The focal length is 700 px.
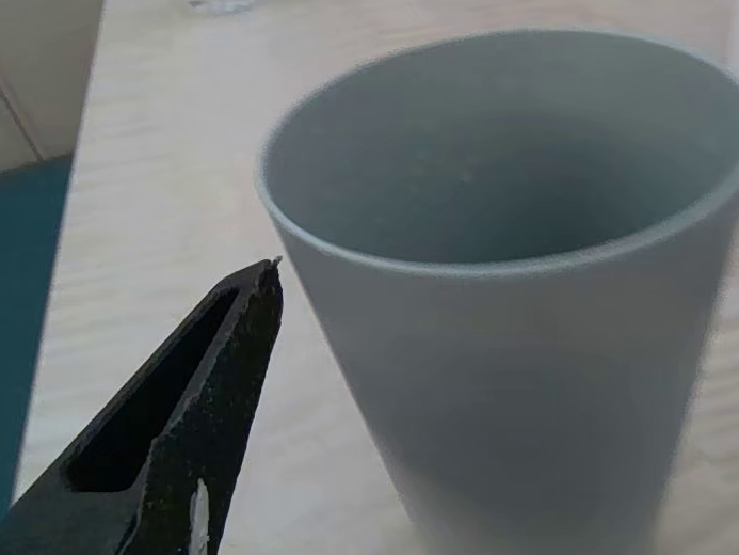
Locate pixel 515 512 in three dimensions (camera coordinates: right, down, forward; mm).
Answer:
(24, 40, 114)

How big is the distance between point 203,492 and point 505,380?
0.134ft

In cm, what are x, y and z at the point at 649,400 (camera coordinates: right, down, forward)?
(4.1, 1.8, 9.8)

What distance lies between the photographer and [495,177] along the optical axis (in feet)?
0.46

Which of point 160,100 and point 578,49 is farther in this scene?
point 160,100

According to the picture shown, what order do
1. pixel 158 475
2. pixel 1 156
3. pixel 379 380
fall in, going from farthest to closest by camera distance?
pixel 1 156, pixel 379 380, pixel 158 475

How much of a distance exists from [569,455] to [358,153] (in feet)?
0.21

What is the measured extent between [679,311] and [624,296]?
0.01 m

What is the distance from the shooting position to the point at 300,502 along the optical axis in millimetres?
188

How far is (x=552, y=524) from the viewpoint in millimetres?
115

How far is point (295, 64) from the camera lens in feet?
1.46

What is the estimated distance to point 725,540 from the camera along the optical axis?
0.15m

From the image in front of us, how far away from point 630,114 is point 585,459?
0.06 m

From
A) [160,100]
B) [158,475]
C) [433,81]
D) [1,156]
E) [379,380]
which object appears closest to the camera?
[158,475]

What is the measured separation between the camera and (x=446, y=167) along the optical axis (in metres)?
0.14

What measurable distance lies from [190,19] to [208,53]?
0.268ft

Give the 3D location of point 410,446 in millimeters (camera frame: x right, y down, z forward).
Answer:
(7, 28, 112)

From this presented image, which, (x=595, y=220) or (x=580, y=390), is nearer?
(x=580, y=390)

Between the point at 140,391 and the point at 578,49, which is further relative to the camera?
the point at 578,49

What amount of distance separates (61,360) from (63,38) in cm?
90.3

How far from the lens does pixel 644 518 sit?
0.13 meters

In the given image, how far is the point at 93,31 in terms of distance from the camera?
1.04m

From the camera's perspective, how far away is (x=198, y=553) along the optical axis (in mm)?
87
